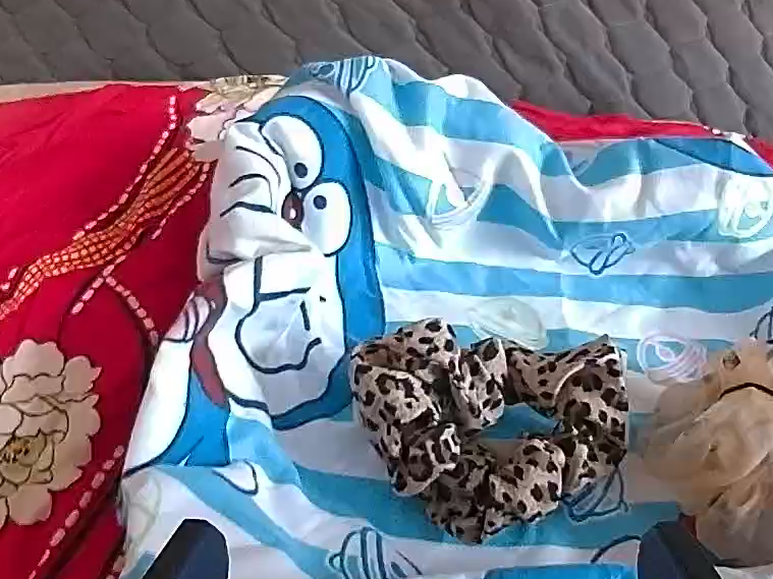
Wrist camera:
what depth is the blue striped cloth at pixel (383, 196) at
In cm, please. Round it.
29 cm
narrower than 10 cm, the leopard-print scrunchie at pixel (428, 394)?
Yep
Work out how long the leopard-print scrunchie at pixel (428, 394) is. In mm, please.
88 mm
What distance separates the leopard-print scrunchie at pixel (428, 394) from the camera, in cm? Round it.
21 cm
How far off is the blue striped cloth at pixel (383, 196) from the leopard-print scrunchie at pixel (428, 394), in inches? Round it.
5 in
